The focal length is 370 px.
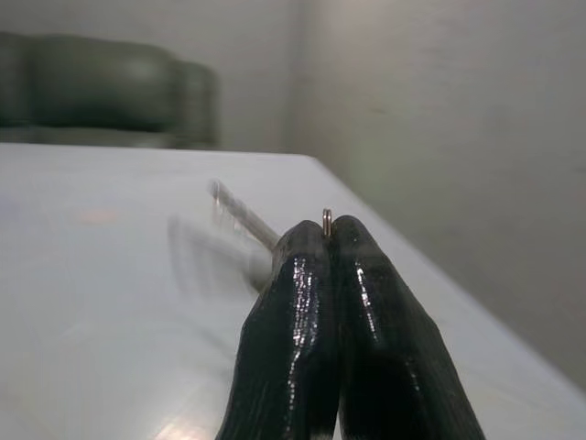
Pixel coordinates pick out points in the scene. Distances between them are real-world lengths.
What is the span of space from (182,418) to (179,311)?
94 millimetres

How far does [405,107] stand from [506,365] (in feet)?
2.362

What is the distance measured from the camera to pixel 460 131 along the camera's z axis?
2.529 feet

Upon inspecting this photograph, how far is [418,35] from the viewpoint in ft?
2.772

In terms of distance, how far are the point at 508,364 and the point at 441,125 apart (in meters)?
0.618

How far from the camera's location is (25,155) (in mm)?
837

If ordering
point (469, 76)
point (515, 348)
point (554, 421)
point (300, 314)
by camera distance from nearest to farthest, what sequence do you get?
point (300, 314)
point (554, 421)
point (515, 348)
point (469, 76)

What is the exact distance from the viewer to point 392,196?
93.2 centimetres

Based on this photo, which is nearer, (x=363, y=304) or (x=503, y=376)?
(x=363, y=304)

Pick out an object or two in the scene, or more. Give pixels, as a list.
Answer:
- held key ring (326,220)

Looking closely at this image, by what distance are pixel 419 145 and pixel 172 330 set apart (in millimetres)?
732

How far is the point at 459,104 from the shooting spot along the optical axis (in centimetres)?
76.9

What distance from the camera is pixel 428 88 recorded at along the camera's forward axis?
2.692 feet

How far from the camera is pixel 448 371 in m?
0.061

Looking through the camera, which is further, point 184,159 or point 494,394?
point 184,159

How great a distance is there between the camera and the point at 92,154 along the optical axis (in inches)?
33.05

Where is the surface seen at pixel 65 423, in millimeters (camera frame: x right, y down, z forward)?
(-118, 109, 194)

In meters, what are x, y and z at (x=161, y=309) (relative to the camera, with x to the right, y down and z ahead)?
(-0.100, 0.072, 0.284)
